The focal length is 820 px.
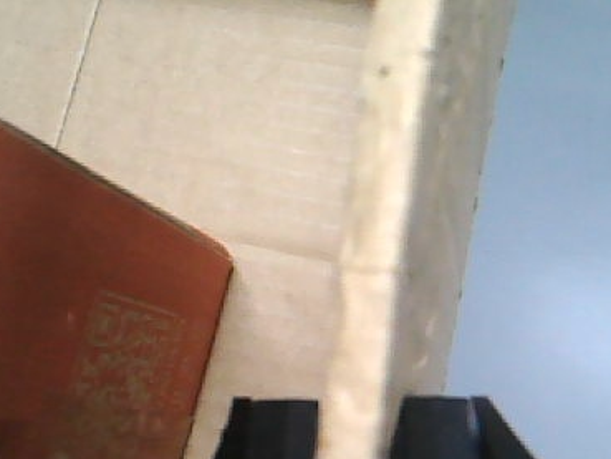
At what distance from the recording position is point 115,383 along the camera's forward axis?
0.232 meters

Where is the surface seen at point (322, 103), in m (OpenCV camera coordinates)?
(0.006, -0.043, 0.281)

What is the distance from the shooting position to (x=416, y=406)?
0.107 metres

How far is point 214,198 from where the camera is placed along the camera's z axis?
283 millimetres

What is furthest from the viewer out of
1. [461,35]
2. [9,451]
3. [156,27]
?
[156,27]

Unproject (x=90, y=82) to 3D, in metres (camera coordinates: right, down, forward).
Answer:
(-0.077, -0.053, 0.300)

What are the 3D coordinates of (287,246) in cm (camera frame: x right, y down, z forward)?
(-0.6, 0.6, 27.6)

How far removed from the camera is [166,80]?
0.965 ft

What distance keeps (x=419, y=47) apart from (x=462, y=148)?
5.2 centimetres

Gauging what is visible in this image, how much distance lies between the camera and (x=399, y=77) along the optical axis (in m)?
0.105

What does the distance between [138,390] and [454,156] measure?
0.139 metres

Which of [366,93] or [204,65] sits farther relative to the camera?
[204,65]

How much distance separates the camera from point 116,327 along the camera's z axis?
0.229m

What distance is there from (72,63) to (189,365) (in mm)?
121

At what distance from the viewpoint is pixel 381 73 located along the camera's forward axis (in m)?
0.106

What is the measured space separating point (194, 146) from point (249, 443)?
0.638ft

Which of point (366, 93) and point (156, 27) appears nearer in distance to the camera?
point (366, 93)

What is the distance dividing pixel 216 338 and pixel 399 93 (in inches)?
7.18

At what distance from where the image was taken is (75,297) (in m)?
0.209

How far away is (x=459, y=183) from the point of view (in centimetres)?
15.7

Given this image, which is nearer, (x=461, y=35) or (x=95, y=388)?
(x=461, y=35)

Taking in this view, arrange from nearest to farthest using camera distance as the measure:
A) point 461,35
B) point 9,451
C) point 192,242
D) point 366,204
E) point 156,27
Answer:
point 366,204, point 461,35, point 9,451, point 192,242, point 156,27
